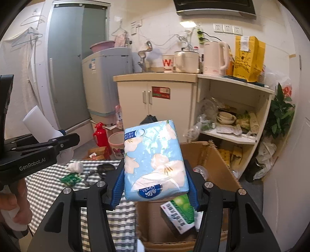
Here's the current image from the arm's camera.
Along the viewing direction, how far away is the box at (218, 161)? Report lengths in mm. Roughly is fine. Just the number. 300
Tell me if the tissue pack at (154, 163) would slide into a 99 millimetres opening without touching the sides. yes
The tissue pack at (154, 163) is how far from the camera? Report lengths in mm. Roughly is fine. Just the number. 96
